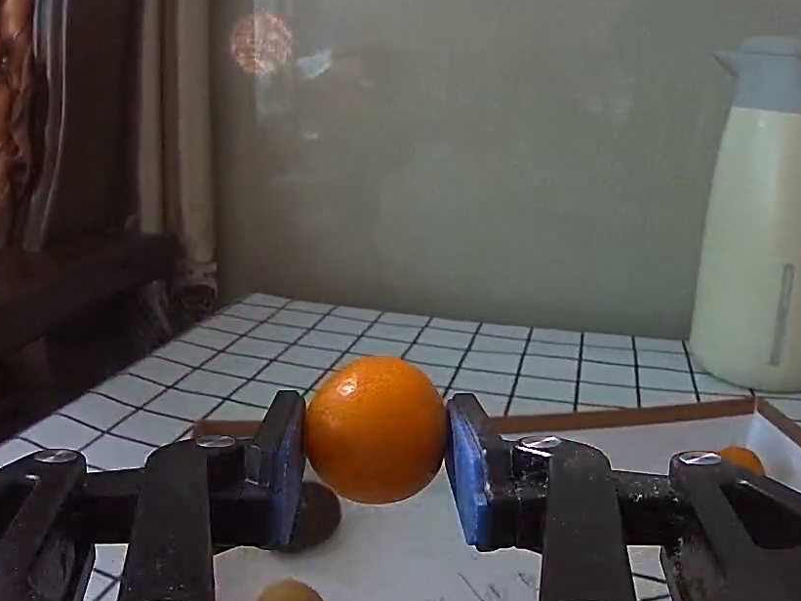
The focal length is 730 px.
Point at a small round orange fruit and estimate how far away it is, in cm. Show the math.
Location: (375, 421)
Edge pixels: (375, 356), (375, 502)
Size in pixels = 502 - 356 = 146 px
True size ≈ 2.9 cm
Depth = focal length * true size / size in pixels = 730 * 2.9 / 146 = 14.5 cm
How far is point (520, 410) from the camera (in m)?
0.495
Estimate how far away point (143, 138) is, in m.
0.720
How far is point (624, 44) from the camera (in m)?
0.627
